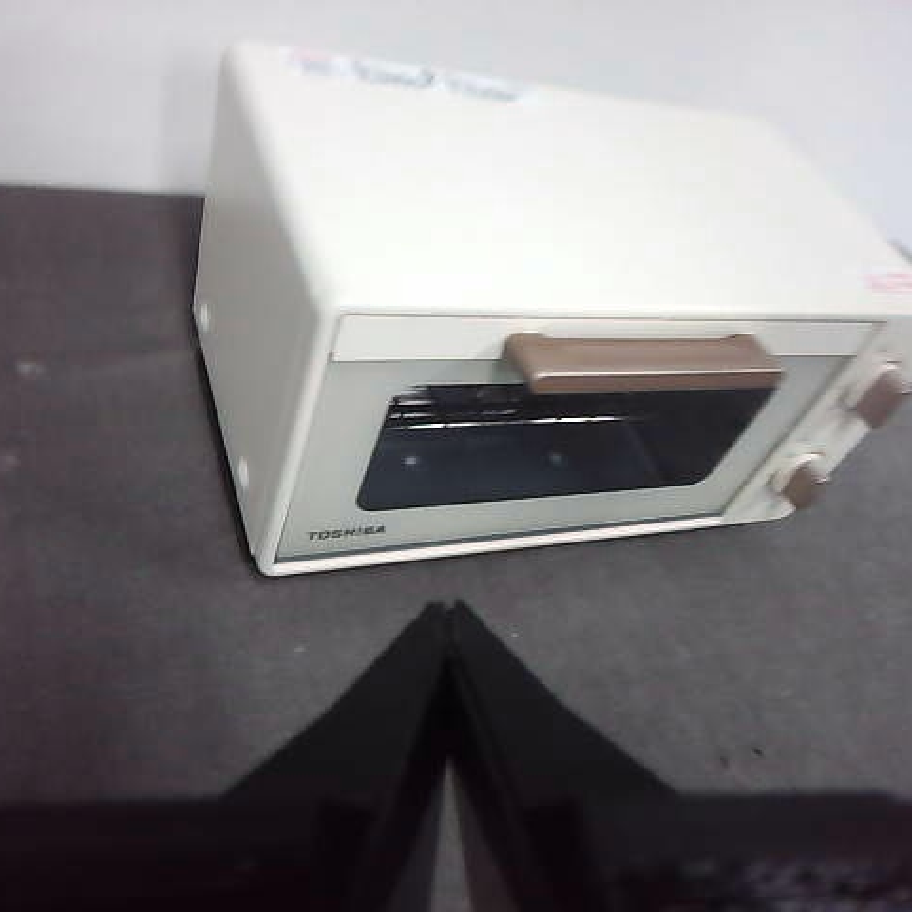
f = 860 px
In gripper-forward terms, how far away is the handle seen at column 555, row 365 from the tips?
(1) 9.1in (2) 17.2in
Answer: 1
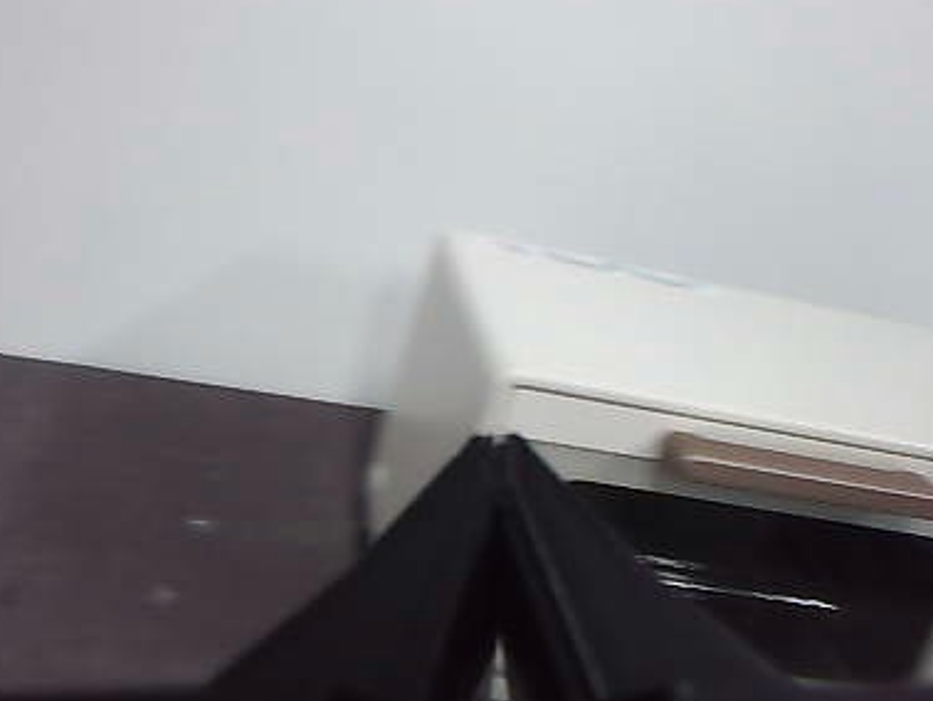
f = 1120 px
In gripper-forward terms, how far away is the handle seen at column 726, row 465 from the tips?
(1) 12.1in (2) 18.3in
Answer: 1
